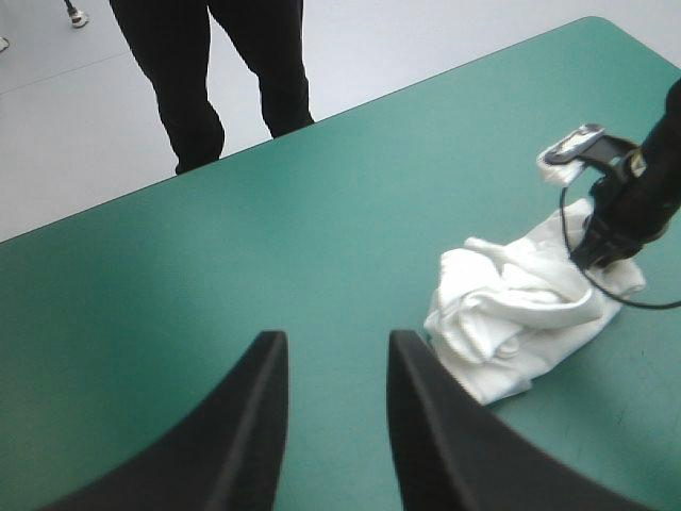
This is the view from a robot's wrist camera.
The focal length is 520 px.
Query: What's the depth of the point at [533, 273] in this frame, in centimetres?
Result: 48.7 centimetres
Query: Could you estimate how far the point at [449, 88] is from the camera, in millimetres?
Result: 783 millimetres
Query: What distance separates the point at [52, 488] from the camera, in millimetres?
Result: 489 millimetres
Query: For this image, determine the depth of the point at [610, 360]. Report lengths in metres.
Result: 0.523 metres
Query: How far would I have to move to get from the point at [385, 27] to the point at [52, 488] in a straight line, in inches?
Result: 79.7 inches
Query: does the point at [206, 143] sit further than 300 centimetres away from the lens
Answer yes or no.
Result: no
